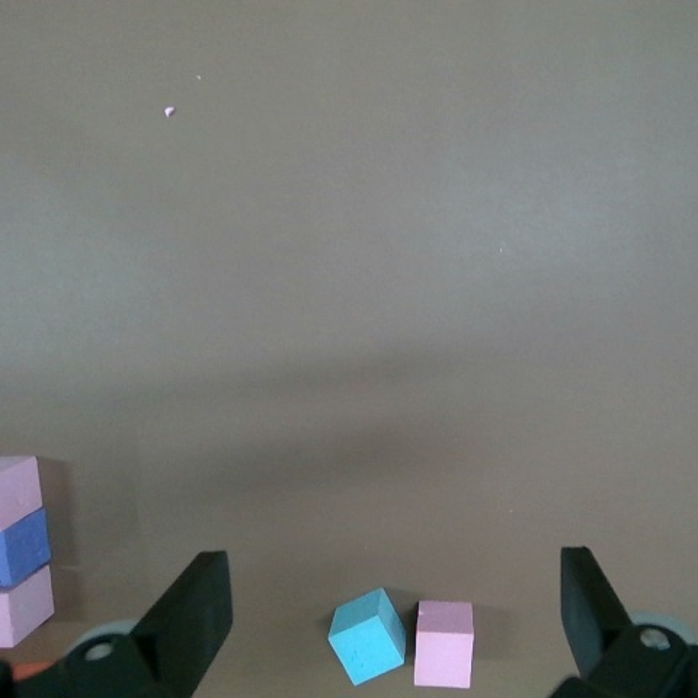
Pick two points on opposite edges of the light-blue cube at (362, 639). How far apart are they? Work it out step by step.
Real size: about 7.9 cm
Opposite edges: (335, 652), (402, 621)
Size in the image = sqrt((402 - 335)^2 + (652 - 621)^2) = 74 px
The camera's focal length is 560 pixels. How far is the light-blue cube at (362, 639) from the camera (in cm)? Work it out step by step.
Distance = focal length * real size / size in the image = 560 * 7.9 / 74 = 59.8 cm
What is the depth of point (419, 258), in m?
0.585
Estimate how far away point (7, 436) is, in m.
0.624
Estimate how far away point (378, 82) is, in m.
0.564
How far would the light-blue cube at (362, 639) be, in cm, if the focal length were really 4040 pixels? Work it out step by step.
Distance = focal length * real size / size in the image = 4040 * 7.9 / 74 = 431.3 cm
